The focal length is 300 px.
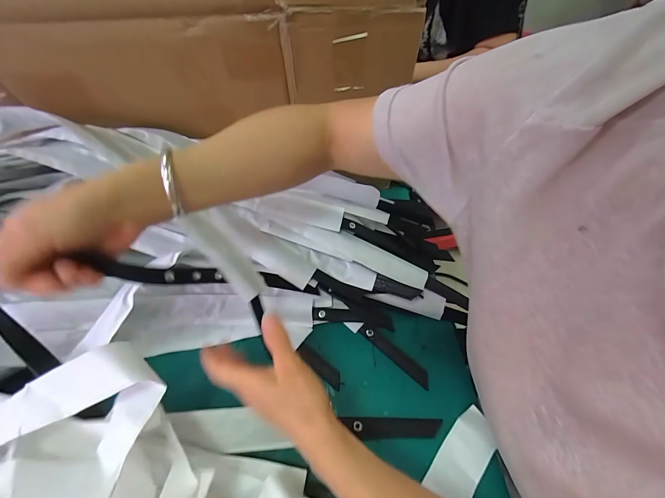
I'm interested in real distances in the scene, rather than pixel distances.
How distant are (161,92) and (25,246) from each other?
0.949 ft

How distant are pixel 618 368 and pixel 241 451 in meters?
0.349

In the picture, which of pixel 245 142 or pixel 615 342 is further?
pixel 245 142

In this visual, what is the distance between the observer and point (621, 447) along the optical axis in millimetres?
174

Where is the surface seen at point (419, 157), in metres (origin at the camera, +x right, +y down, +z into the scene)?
(0.076, -0.080, 0.266)

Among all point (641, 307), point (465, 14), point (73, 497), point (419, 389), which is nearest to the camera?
point (641, 307)

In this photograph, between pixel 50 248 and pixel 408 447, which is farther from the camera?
pixel 408 447

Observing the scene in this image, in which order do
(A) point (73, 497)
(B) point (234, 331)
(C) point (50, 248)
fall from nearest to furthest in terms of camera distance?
(C) point (50, 248), (A) point (73, 497), (B) point (234, 331)

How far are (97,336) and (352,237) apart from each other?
14.35 inches

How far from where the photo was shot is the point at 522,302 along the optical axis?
22.6cm

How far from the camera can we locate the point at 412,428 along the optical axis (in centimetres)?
35.6

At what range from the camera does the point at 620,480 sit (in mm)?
174

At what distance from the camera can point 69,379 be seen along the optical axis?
28.0 cm

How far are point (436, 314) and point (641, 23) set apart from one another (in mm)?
347

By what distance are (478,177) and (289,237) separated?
10.47 inches

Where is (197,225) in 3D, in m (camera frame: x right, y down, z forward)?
(-0.164, -0.028, 0.367)

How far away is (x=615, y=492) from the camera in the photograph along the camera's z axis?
0.580 ft

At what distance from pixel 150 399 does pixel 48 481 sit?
105 mm

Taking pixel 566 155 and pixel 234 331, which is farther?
pixel 234 331

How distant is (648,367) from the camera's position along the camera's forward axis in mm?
163

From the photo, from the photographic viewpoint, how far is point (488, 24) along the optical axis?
72.2cm

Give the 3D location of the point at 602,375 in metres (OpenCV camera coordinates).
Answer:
(0.162, 0.076, 0.182)

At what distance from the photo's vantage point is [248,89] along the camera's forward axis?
0.416 meters
